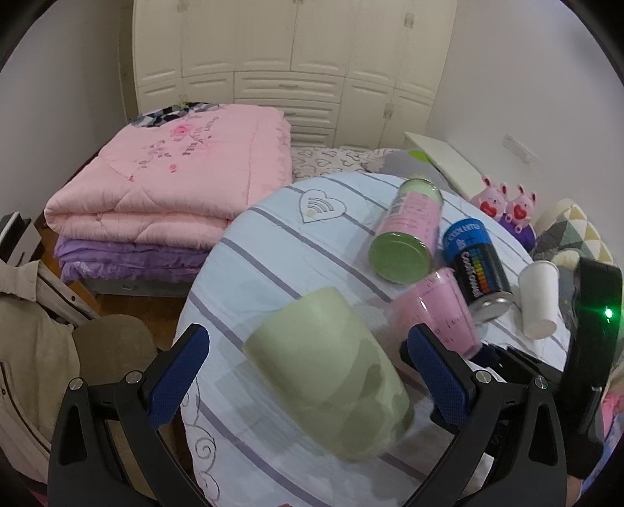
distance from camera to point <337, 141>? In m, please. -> About 1.773 m.
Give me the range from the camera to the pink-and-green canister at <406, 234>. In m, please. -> Close to 0.200 m.
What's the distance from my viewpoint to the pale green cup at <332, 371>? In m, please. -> About 0.115 m.
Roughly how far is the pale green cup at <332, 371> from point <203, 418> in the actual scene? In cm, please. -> I get 10.9 cm.
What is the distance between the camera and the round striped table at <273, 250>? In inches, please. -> About 9.8 in from the camera.
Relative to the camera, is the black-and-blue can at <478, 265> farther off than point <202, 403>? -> yes
